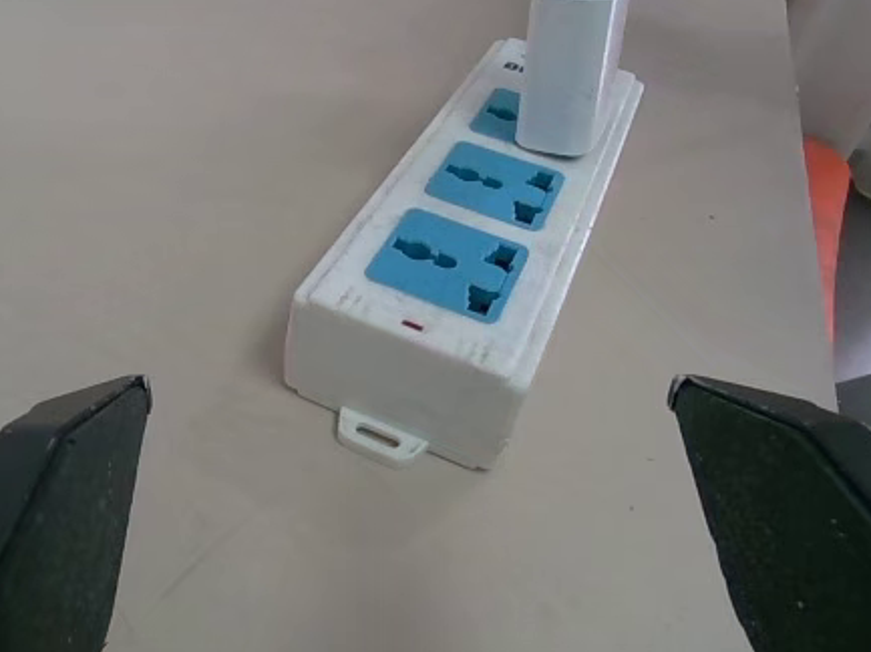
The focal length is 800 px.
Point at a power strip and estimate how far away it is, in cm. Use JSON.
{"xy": [421, 320], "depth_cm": 17.7}
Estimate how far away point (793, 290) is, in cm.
25.4
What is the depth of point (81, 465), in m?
0.08
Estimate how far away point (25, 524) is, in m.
0.07
